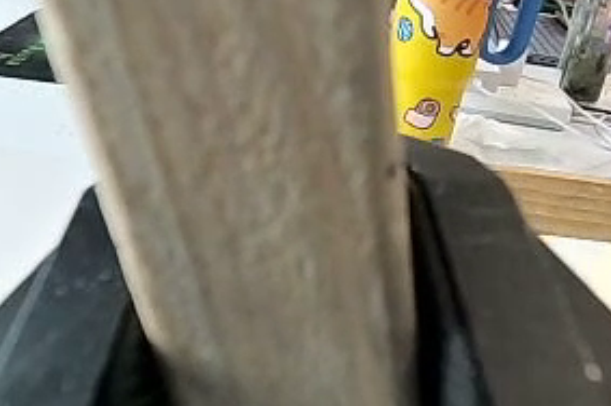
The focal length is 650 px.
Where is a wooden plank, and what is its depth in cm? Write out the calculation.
Pixel: (562, 206)
Endpoints: (577, 239), (585, 177)
Size in the image = √((585 - 577)² + (239 - 177)²) = 63 px
Real size ≈ 2.2 cm
Distance from the camera = focal length × real size / size in the image = 650 × 2.2 / 63 = 22.7 cm
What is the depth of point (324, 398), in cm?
6.3
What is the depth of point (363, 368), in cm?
6.2
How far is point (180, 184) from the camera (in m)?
0.06
